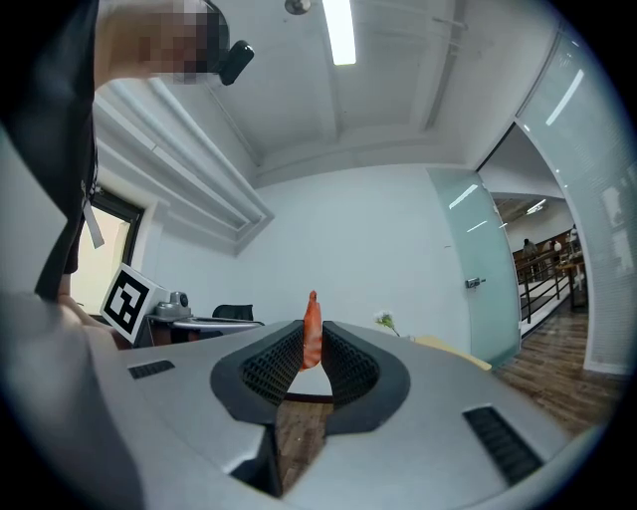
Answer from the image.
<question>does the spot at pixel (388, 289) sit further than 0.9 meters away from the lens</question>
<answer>yes</answer>
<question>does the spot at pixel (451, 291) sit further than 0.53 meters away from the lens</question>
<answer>yes</answer>
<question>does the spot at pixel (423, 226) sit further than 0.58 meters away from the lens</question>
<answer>yes</answer>
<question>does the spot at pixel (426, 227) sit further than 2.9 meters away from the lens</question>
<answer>no</answer>
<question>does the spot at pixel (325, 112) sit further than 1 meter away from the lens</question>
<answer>yes</answer>
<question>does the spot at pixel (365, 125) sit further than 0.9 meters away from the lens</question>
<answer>yes</answer>
